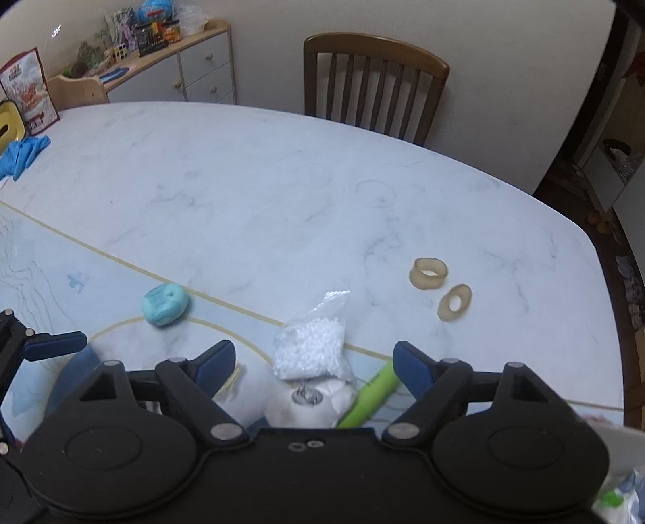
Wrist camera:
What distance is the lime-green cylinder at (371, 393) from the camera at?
roughly 18.2 centimetres
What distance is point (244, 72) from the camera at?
roughly 93.5 centimetres
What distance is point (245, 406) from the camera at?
roughly 18.7 centimetres
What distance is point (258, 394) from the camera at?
roughly 19.3 centimetres
